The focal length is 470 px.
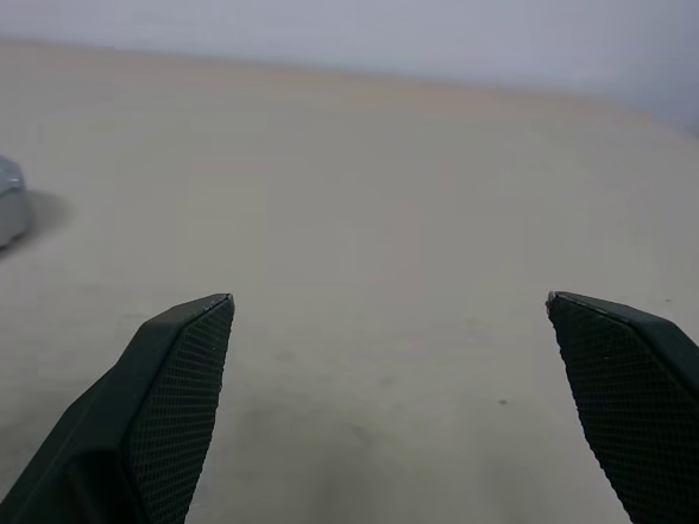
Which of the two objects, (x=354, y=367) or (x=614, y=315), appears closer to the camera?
(x=614, y=315)

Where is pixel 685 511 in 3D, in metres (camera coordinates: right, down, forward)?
(0.047, 0.035, 0.066)

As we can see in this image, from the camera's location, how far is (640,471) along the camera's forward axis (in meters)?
0.075

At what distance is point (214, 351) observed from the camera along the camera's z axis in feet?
0.301

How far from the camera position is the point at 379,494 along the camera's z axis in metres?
0.141

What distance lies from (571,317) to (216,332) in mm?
72

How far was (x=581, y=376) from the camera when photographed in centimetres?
9.2

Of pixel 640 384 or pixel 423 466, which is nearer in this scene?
pixel 640 384

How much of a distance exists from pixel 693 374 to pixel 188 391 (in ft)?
0.249

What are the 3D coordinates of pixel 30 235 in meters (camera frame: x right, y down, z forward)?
(-0.154, -0.013, 0.220)

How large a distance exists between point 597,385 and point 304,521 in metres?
0.090

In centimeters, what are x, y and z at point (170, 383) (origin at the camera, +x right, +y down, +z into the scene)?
(-2.7, 1.8, 7.0)

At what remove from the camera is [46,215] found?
235 mm

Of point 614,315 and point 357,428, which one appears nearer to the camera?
point 614,315

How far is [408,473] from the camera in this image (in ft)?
0.485

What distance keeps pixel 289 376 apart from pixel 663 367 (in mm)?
128

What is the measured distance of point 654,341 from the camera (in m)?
0.074

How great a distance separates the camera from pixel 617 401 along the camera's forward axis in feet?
0.265

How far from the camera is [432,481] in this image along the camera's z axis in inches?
5.72

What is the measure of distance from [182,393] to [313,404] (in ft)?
0.321
